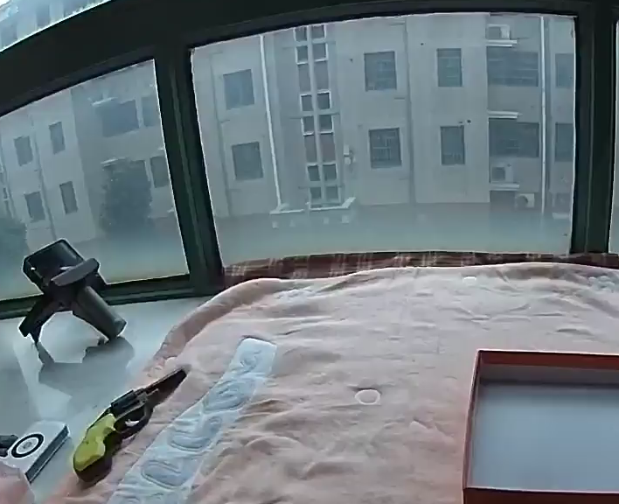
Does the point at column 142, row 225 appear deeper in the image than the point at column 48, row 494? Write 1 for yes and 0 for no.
1
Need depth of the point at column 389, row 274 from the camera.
29.6 inches
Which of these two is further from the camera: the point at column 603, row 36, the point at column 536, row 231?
the point at column 536, row 231
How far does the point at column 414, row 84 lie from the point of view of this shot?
29.2 inches
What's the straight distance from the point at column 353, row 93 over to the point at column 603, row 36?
14.2 inches
